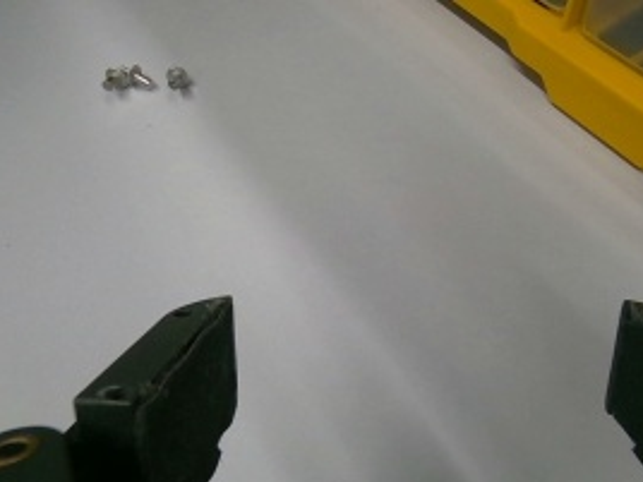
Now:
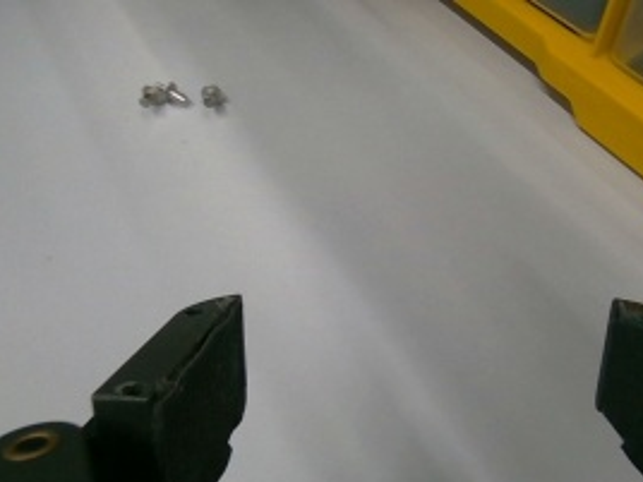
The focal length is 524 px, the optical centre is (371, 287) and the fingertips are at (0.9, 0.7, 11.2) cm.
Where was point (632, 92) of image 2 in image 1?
[604, 65]
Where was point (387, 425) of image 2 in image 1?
[375, 423]
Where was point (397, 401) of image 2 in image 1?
[386, 400]
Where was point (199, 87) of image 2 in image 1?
[164, 70]
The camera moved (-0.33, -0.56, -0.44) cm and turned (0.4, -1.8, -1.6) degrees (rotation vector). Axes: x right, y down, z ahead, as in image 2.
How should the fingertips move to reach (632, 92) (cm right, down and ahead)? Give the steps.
Same point in image 1: (604, 65)
Lens distortion: small
With the camera's turn undone = (604, 65) rotated by (-0.4, 1.8, 1.6) degrees = (629, 73)
Shift in y = 73 − 92 = -19 px
Pixels from centre = 73 − 287 = -214 px
Depth = (focal length × move down − pixels from centre × move ahead) / shift = (524 × (-0.56) − (-214) × (-0.44)) / (-19) = (-293.44 − 94.16) / (-19) = -387.6 / (-19) = 20.4 cm
Right of the camera ≈ 10.3 cm
Down from the camera ≈ -7.7 cm
Offset = (right, down, depth) − fingertips = (10.3, -7.7, 20.4) − (0.9, 0.7, 11.2) = (9.4, -8.4, 9.2) cm
Between the fingers? no
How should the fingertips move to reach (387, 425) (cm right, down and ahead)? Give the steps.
Same point in image 1: (375, 423)
Lens distortion: small
With the camera's turn undone = (375, 423) rotated by (-0.4, 1.8, 1.6) degrees = (388, 427)
Shift in y = 427 − 425 = 2 px, too small to triangulate
Depth ≈ 16.8 cm
Right of the camera = (x − centre x) × depth / focal length = (387 − 371) × 16.8 / 524 = 0.5 cm
Down from the camera = (y − centre y) × depth / focal length = (425 − 287) × 16.8 / 524 = 4.4 cm
Offset = (right, down, depth) − fingertips = (0.5, 4.4, 16.8) − (0.9, 0.7, 11.2) = (-0.4, 3.7, 5.6) cm
Between the fingers? no
